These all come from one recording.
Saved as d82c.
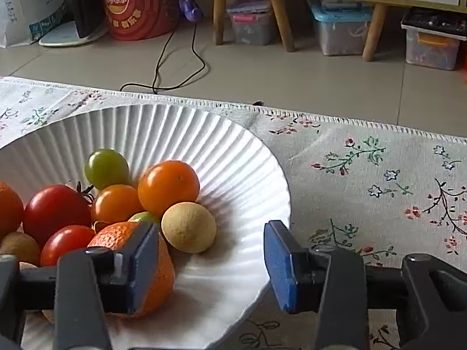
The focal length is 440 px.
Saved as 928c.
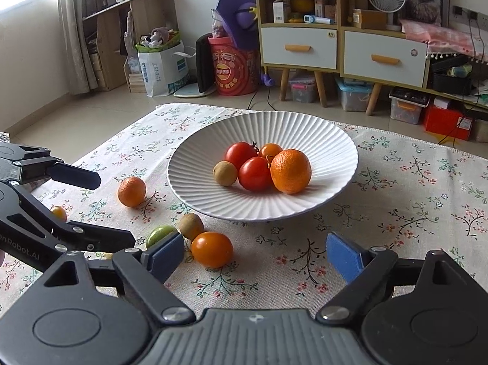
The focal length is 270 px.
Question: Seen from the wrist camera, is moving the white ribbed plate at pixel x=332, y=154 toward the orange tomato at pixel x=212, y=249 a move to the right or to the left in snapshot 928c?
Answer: Left.

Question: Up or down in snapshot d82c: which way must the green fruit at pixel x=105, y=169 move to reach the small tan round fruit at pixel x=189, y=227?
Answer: Down.

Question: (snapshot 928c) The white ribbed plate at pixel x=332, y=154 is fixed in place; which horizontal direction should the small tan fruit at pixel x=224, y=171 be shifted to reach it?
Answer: Right.

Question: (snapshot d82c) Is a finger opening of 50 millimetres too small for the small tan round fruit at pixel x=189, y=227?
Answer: No.

